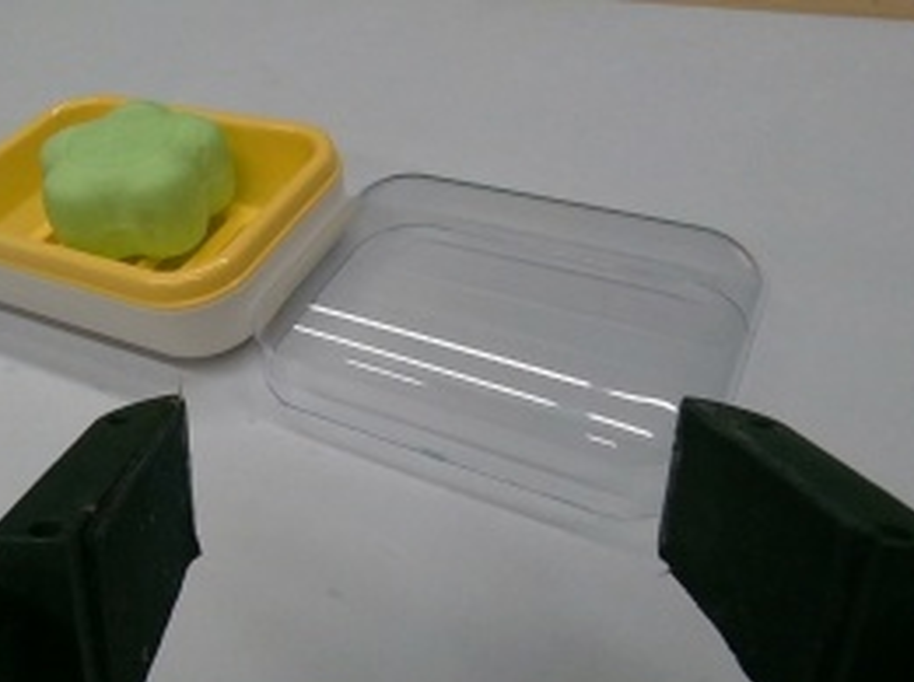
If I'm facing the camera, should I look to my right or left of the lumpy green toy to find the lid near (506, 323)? left
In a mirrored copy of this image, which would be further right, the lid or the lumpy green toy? the lumpy green toy
